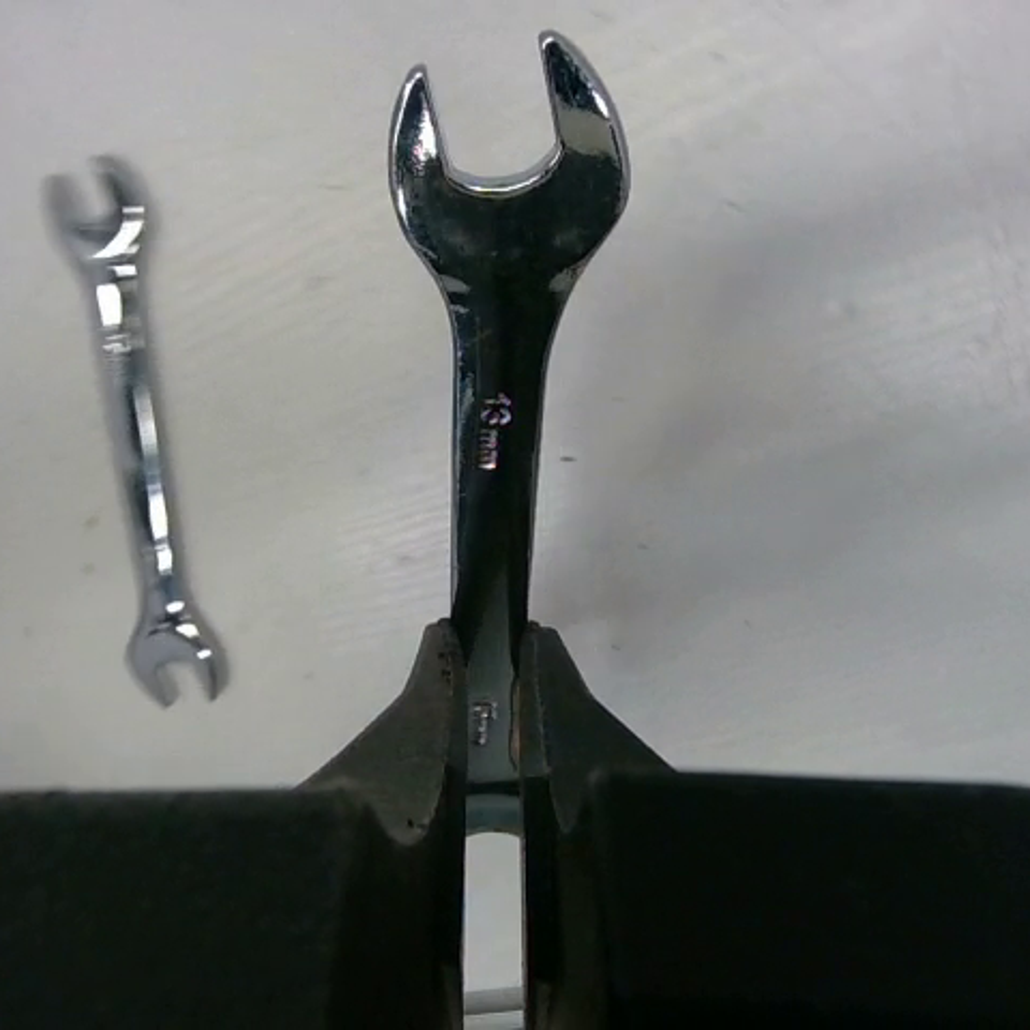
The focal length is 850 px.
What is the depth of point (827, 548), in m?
0.192
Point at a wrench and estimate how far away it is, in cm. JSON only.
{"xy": [101, 245], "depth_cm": 20.7}
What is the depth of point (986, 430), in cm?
17.5
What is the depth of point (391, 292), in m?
0.195
